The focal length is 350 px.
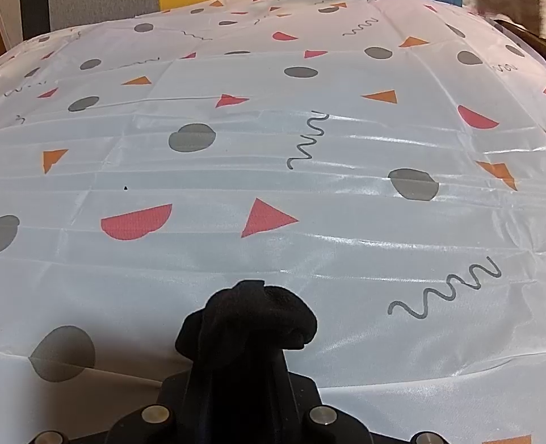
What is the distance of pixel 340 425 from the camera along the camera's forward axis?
0.232 feet

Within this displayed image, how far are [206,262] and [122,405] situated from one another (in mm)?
70

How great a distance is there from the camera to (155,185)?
18.5 centimetres

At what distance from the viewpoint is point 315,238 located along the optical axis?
158 mm

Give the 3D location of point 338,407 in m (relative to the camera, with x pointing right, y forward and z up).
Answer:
(0.023, 0.105, -0.061)

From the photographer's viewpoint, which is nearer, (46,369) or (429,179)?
(46,369)

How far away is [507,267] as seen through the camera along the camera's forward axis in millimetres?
146

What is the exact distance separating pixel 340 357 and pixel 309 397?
3.5 cm

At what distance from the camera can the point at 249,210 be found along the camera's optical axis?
17.1 cm

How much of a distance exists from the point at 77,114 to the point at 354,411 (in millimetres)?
295

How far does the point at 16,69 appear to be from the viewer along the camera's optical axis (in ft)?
1.389

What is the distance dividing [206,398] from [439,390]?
0.085m

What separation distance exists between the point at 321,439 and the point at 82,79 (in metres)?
0.421

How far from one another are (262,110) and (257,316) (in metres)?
0.194

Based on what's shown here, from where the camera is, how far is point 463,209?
17.4 cm

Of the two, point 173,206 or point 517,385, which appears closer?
point 517,385

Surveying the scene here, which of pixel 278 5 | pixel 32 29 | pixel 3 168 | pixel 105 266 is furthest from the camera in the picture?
pixel 32 29

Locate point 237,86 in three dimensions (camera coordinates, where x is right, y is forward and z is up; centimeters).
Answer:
(-2.7, 27.7, 11.4)

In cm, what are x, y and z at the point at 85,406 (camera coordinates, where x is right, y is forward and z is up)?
(-6.6, 9.9, -6.5)

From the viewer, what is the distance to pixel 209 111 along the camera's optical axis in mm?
245

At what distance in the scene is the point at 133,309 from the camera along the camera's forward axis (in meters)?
0.130

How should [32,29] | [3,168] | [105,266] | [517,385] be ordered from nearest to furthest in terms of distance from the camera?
[517,385]
[105,266]
[3,168]
[32,29]

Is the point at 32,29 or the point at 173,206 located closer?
the point at 173,206
